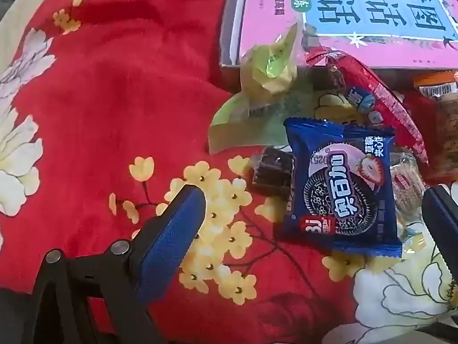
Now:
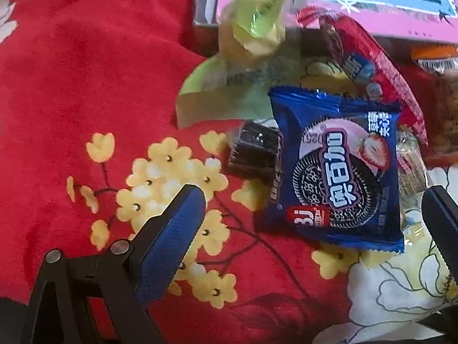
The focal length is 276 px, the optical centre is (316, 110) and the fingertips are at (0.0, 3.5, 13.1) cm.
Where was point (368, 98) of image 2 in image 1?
[370, 124]
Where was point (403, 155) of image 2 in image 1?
[402, 173]
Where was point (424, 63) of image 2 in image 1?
[424, 89]
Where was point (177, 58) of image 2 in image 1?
[207, 95]
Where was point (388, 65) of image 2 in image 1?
[386, 95]
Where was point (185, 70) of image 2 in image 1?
[215, 105]
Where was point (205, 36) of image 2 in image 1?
[231, 75]
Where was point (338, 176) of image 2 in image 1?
[341, 190]
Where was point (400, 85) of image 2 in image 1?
[399, 112]
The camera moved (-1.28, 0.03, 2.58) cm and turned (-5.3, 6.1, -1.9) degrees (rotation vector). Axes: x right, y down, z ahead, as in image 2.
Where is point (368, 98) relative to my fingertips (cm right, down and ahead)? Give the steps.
Same point in image 1: (370, 124)
Lens distortion: small
Corrected for the turn = (370, 124) rotated by (5.3, -6.1, 1.9) degrees = (340, 100)
Disparity in x = 340 - 368 = -28 px
Pixels from centre = 340 - 316 = 24 px
Depth = (focal length * move right - pixels from centre * move ahead) / disparity = (276 * (-1.28) - 24 * 2.58) / (-28) = (-353.28 - 61.92) / (-28) = -415.2 / (-28) = 14.8 cm
Right of the camera = (x - centre x) * depth / focal length = (368 - 316) * 14.8 / 276 = 2.8 cm
Down from the camera = (y - centre y) * depth / focal length = (98 - 110) * 14.8 / 276 = -0.6 cm
Offset = (right, down, depth) - fingertips = (2.8, -0.6, 14.8) - (0.0, 3.5, 13.1) = (2.8, -4.1, 1.7) cm
Between the fingers? no
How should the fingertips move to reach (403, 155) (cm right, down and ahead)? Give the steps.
Same point in image 1: (402, 173)
Lens distortion: small
Corrected for the turn = (402, 173) rotated by (5.3, -6.1, 1.9) degrees = (368, 148)
Disparity in x = 368 - 403 = -35 px
Pixels from centre = 368 - 316 = 52 px
Depth = (focal length * move right - pixels from centre * move ahead) / disparity = (276 * (-1.28) - 52 * 2.58) / (-35) = (-353.28 - 134.16) / (-35) = -487.44 / (-35) = 13.9 cm
Right of the camera ~ 4.6 cm
Down from the camera ~ 2.4 cm
Offset = (right, down, depth) - fingertips = (4.6, 2.4, 13.9) - (0.0, 3.5, 13.1) = (4.6, -1.1, 0.8) cm
Between the fingers? maybe
